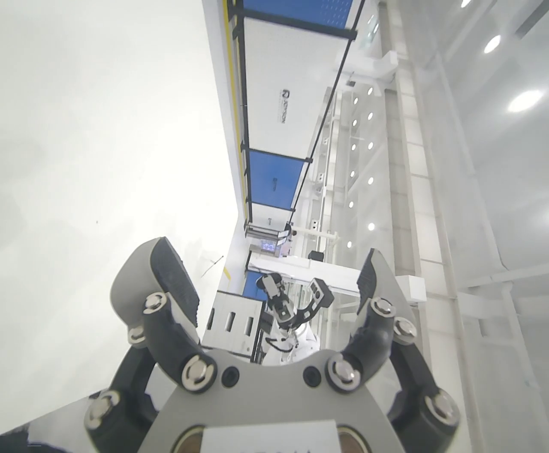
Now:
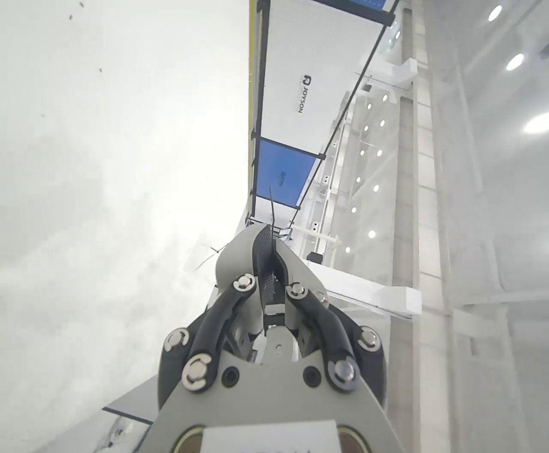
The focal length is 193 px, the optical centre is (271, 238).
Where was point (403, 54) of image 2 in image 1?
[383, 47]
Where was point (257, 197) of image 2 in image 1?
[253, 204]
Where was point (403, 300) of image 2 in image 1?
[407, 289]
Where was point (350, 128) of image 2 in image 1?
[339, 124]
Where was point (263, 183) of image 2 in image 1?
[257, 190]
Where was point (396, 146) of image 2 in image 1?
[386, 139]
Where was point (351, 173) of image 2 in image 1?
[345, 168]
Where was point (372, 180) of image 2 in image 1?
[366, 174]
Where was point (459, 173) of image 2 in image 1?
[449, 159]
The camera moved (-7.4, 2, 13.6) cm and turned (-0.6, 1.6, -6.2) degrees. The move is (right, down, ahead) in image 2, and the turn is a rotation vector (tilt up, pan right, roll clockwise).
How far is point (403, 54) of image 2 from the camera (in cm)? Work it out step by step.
Match in image 1: (383, 47)
Lens distortion: too large to triangulate
Depth ≈ 453.6 cm
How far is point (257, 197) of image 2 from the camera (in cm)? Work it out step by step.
Match in image 1: (253, 204)
Lens distortion: small
Corrected for the turn = (253, 204) rotated by (0.6, -1.6, 6.2) degrees = (251, 200)
Parallax in x = 251 - 257 = -6 px, too small to triangulate
Depth ≈ 355.6 cm
